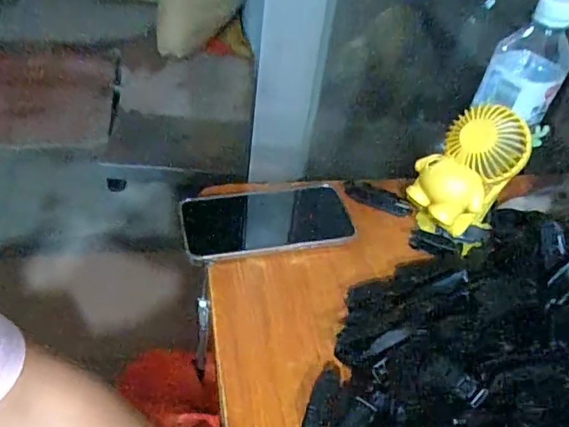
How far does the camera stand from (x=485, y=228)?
1.704 ft

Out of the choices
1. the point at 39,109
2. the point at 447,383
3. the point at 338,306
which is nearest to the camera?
the point at 447,383

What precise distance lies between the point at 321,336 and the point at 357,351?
47mm

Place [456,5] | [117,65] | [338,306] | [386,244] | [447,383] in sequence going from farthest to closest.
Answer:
[117,65] → [456,5] → [386,244] → [338,306] → [447,383]

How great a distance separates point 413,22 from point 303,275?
1.104 ft

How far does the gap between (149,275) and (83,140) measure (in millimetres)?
616

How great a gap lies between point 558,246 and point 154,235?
109.7cm

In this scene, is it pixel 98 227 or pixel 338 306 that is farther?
pixel 98 227

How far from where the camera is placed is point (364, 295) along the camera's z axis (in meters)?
0.43

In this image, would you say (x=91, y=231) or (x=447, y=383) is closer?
(x=447, y=383)

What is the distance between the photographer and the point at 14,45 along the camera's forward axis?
1.76 m

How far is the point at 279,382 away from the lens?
37.9 cm

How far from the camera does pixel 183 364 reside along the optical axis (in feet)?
2.94

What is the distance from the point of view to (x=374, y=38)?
2.015ft

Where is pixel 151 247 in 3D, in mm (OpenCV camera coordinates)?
(-374, 94, 1355)

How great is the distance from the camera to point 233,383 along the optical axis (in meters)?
0.37

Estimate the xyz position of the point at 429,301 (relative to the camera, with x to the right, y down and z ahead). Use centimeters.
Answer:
(11.7, 7.1, 40.5)

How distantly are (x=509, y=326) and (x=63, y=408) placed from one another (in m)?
0.31

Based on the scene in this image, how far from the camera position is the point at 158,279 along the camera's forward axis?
1.36 m

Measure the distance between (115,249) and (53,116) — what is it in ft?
2.12

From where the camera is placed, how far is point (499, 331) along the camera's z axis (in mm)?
362

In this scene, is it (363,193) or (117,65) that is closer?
(363,193)

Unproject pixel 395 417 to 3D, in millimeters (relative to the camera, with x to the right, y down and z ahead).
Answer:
(74, 137, 333)
